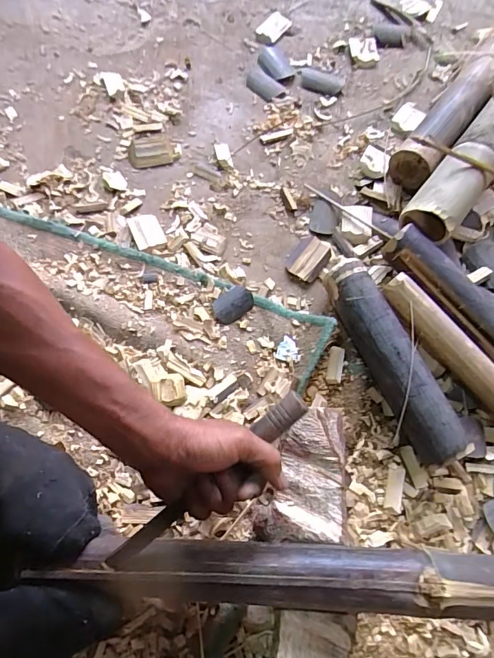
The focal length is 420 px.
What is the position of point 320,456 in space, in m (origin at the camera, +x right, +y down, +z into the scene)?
(0.078, 0.136, 0.434)

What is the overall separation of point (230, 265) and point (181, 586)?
1.286 ft

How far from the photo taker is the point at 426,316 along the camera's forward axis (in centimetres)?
51.2

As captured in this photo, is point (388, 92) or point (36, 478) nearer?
point (36, 478)

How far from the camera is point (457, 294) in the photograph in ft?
1.71

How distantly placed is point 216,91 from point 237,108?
0.04 m

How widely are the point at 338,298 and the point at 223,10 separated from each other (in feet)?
1.88

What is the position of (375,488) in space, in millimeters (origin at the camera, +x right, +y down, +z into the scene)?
(151, 189, 483)

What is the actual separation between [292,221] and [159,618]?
0.53m

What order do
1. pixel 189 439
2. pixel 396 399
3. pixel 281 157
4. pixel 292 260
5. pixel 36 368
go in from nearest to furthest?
pixel 36 368
pixel 189 439
pixel 396 399
pixel 292 260
pixel 281 157

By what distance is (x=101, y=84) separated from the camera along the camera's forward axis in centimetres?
68.8

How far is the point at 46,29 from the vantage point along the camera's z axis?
2.387ft

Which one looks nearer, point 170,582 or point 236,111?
point 170,582

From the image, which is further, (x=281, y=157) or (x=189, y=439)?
(x=281, y=157)

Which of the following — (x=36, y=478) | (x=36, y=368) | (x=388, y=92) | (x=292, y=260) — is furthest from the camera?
(x=388, y=92)

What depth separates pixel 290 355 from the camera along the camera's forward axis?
0.53 meters

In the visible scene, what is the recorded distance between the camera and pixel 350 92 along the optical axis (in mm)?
723

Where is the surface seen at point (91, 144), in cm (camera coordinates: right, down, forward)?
(-23.3, -27.1, 64.7)

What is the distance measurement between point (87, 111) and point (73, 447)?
50.8 centimetres

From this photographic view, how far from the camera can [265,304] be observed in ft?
1.83

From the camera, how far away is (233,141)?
66.6 cm

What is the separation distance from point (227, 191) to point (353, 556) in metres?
0.50

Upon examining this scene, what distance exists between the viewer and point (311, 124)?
68.4 cm
